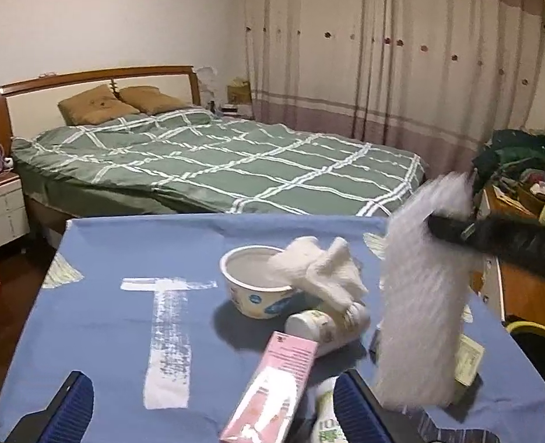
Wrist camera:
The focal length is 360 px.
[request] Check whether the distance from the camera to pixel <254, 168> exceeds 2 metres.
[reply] no
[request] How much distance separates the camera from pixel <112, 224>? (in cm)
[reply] 52.2
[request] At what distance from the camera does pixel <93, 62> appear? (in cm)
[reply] 226.3
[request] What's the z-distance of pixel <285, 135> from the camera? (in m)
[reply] 2.350
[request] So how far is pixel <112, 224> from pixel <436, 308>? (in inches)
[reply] 19.0
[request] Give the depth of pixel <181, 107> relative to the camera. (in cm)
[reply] 270.1
